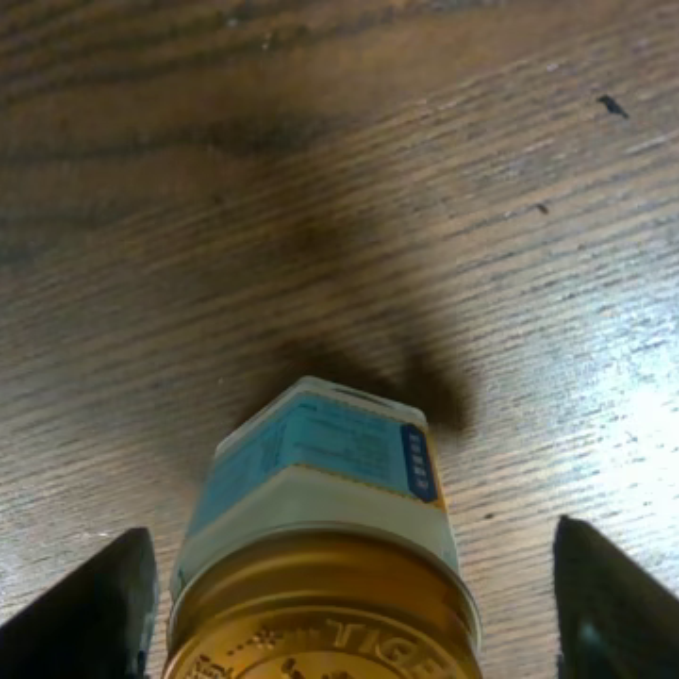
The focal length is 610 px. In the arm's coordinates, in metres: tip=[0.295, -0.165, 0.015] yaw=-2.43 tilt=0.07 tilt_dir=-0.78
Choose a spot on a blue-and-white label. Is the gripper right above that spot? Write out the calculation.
Blue-and-white label: pixel (321, 434)
Where the gripper would land: (330, 471)
Gap right in the picture ≈ -0.001 m
Gap up in the picture ≈ 0.018 m
Picture right, in the arm's axes = (cos(yaw), sin(yaw)) = (cos(-2.43), sin(-2.43)) = (-0.757, -0.653)
Picture up, in the arm's axes = (-sin(yaw), cos(yaw)) = (0.653, -0.757)
Move = gap right · picture right + gap up · picture up = -0.001 · (-0.757, -0.653) + 0.018 · (0.653, -0.757) = (0.013, -0.013) m
Goal = tip + move = (0.295, -0.165) + (0.013, -0.013) = (0.308, -0.178) m
Distance to move = √(0.013² + (-0.013)²) = 0.018 m
Lined up (within 0.02 m)? 0.018 < 0.02, so yes
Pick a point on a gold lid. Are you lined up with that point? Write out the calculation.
Gold lid: pixel (325, 604)
Where the gripper would land: (330, 471)
Gap right in the picture ≈ 0.000 m
Gap up in the picture ≈ 0.013 m, after correcting for the viewing angle (in raw pixels, the point is below the landing spot)
Picture right, in the arm's axes = (cos(yaw), sin(yaw)) = (cos(-2.43), sin(-2.43)) = (-0.757, -0.653)
Picture up, in the arm's axes = (-sin(yaw), cos(yaw)) = (0.653, -0.757)
Move = gap right · picture right + gap up · picture up = 0.000 · (-0.757, -0.653) + 0.013 · (0.653, -0.757) = (0.008, -0.010) m
Goal = tip + move = (0.295, -0.165) + (0.008, -0.010) = (0.303, -0.175) m
Distance to move = √(0.008² + (-0.010)²) = 0.013 m
Lined up (within 0.02 m)? 0.013 < 0.02, so yes
